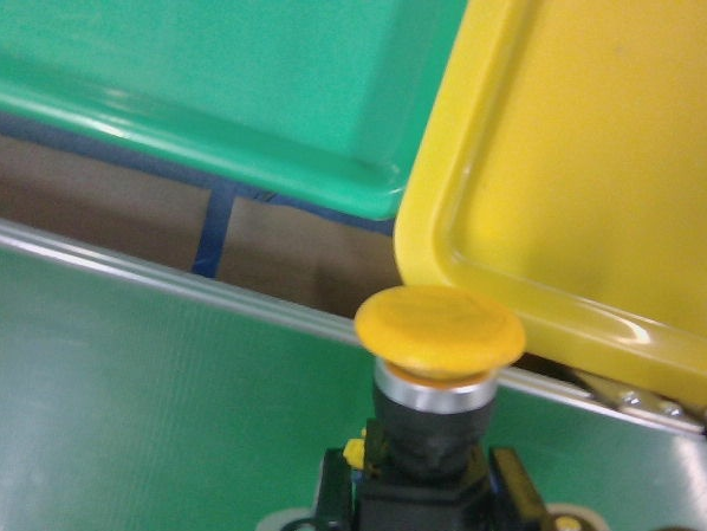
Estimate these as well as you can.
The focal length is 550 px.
1. need to line up on the yellow-capped button located at 440,331, how much each way
Measure in centimetres. Roughly is fine.
right 0 cm; up 5 cm
2. What is the depth value of the yellow-capped button located at 440,331 in centimetres? Roughly is fine.
13 cm
